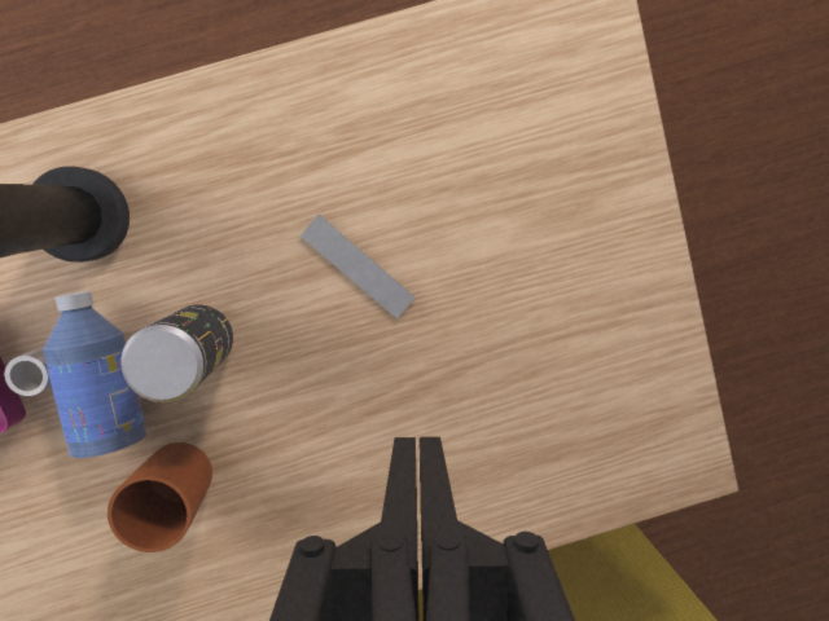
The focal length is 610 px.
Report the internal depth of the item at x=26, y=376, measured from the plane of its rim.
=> about 24 mm
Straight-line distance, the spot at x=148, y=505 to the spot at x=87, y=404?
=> about 128 mm
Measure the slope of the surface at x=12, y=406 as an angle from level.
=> about 90 degrees
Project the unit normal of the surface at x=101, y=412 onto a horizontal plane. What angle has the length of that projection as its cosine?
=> about 64 degrees
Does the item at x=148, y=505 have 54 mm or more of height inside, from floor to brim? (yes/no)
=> yes
